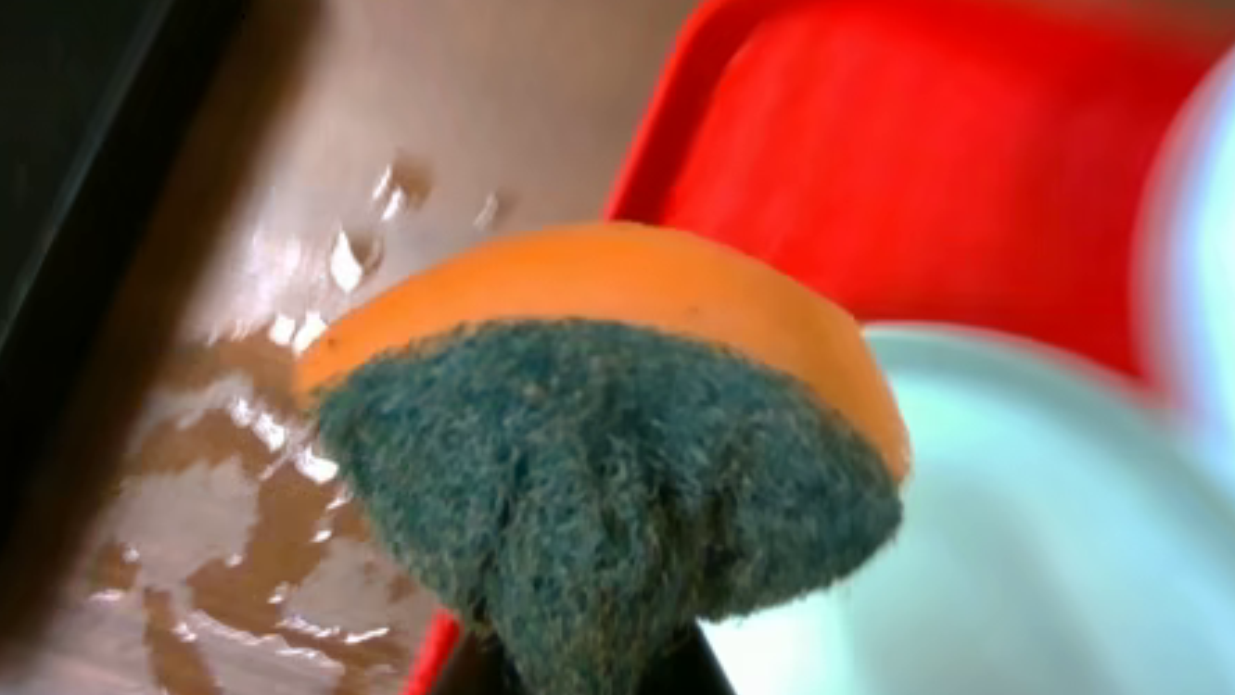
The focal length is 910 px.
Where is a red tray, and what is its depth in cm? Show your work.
Position in the image: (916, 101)
Edges: (666, 75), (1142, 193)
Size in pixels = sqrt((1142 - 666)^2 + (193 - 75)^2) = 490 px
Physical size ≈ 13.3 cm
Distance = focal length * physical size / size in pixels = 910 * 13.3 / 490 = 24.7 cm
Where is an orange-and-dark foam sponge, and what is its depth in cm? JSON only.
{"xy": [607, 423], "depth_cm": 7.3}
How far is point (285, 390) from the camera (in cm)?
25.8
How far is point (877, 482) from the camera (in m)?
0.081
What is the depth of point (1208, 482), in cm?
21.5
